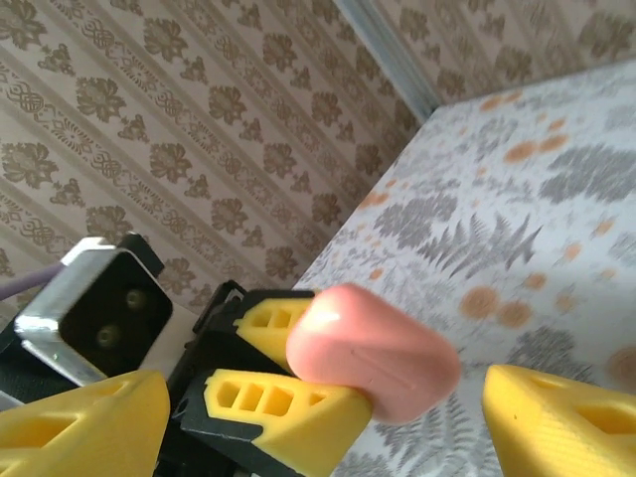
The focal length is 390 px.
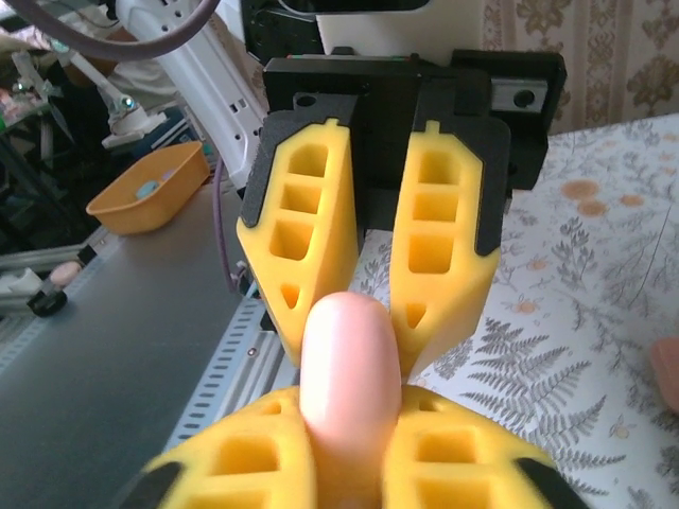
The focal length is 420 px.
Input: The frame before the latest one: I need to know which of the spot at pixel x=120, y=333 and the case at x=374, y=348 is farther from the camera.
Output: the spot at pixel x=120, y=333
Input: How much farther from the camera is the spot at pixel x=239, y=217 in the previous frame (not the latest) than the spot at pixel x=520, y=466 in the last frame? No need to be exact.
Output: 0.65 m
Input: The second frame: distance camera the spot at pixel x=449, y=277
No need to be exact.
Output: about 0.10 m
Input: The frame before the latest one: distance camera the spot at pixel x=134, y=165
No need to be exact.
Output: about 0.63 m
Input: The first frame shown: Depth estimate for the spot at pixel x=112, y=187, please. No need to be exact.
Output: about 0.61 m
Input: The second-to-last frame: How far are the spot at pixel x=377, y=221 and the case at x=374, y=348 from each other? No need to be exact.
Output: about 0.53 m
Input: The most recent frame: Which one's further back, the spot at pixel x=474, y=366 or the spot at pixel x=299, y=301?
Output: the spot at pixel x=474, y=366
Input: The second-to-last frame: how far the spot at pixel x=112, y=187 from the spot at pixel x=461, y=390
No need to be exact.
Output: about 0.57 m
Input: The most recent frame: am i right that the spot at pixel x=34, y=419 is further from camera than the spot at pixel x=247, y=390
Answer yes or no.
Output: yes
